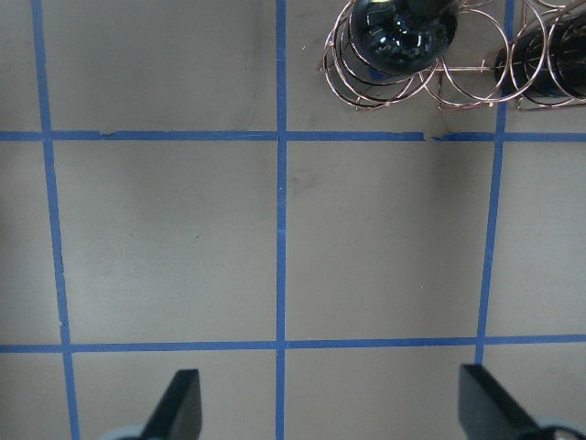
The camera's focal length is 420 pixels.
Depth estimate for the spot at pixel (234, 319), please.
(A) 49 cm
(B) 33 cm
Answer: A
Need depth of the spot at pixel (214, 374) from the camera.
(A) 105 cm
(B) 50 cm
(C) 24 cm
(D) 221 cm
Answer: B
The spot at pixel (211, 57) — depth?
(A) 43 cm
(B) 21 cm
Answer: A
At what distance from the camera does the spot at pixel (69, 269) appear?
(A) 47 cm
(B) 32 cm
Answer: A
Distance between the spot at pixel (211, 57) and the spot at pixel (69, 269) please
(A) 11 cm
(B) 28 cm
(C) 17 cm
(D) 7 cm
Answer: B
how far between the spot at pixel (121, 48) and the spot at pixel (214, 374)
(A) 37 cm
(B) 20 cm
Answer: A
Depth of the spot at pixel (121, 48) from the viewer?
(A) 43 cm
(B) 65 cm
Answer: A
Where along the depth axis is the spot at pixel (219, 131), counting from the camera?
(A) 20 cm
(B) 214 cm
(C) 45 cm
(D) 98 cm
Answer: C
